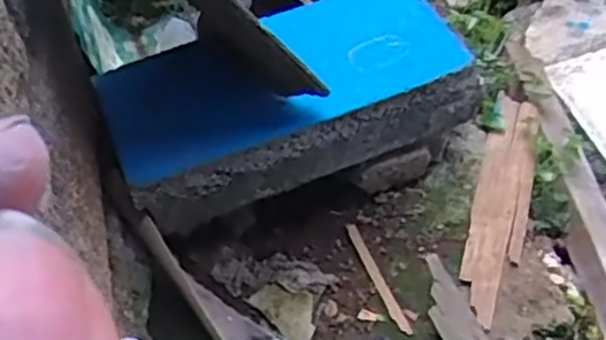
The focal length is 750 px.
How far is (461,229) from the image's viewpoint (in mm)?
840

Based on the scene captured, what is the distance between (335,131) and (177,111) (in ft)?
0.590

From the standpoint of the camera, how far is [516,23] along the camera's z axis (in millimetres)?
1118

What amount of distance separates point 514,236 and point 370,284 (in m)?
0.167

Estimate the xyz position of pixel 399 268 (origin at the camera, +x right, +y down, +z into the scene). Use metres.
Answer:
(0.106, 0.108, 0.823)

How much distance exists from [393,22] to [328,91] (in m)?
0.162

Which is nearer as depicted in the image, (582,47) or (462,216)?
(462,216)

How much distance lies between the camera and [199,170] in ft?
2.423

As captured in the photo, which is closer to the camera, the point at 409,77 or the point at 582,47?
the point at 409,77

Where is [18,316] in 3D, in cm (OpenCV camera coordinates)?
(-2.4, 1.2, 6.3)

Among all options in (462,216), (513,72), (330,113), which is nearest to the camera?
(330,113)

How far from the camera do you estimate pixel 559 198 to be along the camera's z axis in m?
0.890

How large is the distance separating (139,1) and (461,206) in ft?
1.827

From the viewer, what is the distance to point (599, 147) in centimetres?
96.2

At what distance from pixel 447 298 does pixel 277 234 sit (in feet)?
0.670

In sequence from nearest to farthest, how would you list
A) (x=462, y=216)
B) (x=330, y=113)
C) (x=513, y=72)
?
(x=330, y=113) < (x=462, y=216) < (x=513, y=72)

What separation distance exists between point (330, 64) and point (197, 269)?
0.266 metres

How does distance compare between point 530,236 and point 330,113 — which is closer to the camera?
point 330,113

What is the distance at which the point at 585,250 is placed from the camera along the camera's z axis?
83.9 centimetres

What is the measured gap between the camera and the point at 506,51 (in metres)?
1.017

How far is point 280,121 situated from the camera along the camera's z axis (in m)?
0.759

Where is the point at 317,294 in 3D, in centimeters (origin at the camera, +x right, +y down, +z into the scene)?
(1.6, 13.4, 79.8)

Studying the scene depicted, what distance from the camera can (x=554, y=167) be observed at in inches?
33.54
